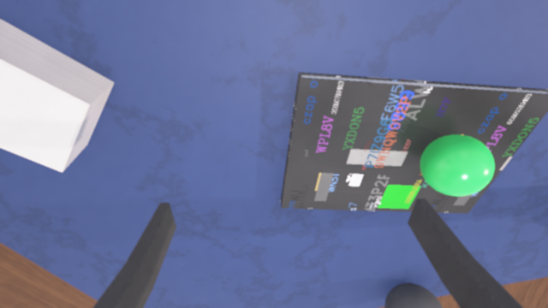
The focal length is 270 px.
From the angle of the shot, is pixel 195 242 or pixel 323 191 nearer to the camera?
pixel 323 191

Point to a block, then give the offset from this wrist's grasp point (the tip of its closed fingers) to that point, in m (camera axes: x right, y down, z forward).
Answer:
(46,100), offset (-0.132, -0.056, 0.024)

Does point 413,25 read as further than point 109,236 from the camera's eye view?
No

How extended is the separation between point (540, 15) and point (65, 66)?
28.3cm

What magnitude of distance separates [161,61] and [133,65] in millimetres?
19

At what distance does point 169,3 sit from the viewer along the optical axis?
0.491 feet

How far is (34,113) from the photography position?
15.0 cm

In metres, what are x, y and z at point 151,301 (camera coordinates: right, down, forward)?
(-0.163, 0.198, 0.359)

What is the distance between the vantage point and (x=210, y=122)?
7.74 inches

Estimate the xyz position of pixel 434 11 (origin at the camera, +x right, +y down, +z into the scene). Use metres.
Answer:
(0.094, -0.083, 0.157)

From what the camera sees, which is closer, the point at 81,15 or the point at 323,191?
the point at 81,15

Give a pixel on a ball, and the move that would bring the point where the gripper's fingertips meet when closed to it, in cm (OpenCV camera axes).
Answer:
[457, 165], offset (10.7, -2.0, 4.8)

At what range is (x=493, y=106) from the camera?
185 millimetres

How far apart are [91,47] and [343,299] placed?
401 millimetres

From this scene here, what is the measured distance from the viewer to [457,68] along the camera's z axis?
17.8 cm

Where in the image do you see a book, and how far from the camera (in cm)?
[389, 135], 19.7 cm

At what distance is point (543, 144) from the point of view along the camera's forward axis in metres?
0.220

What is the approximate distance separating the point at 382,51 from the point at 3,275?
2118 mm

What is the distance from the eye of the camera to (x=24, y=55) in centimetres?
14.4

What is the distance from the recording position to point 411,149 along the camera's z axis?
0.205 meters
